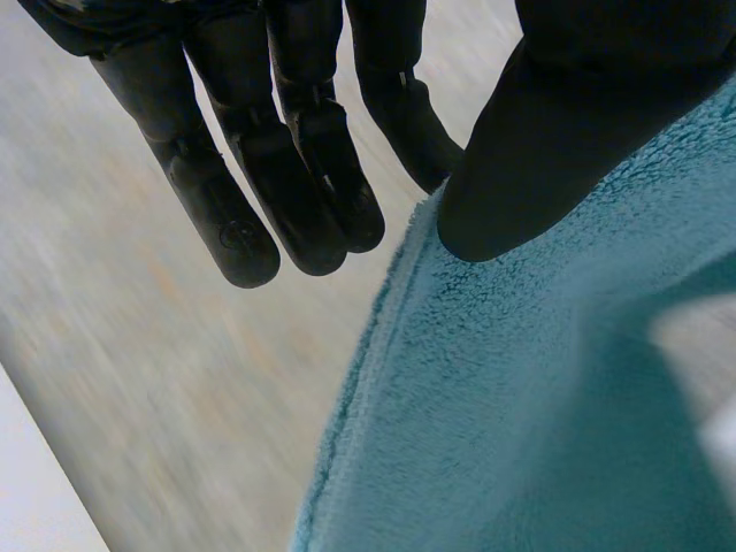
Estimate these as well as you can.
| depth at the spot at 38,273 | 60.7 cm. |
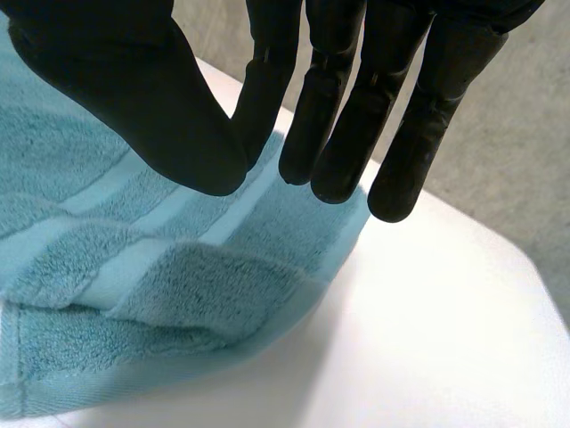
| depth at the spot at 390,301 | 28.9 cm. |
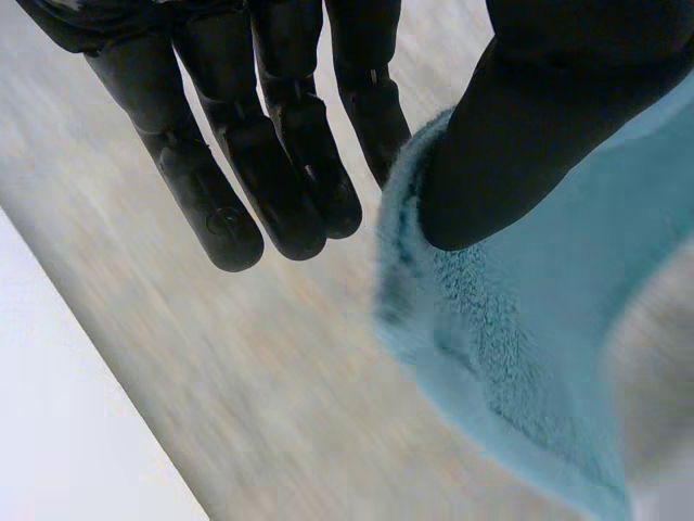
| depth at the spot at 343,437 | 52.9 cm. |
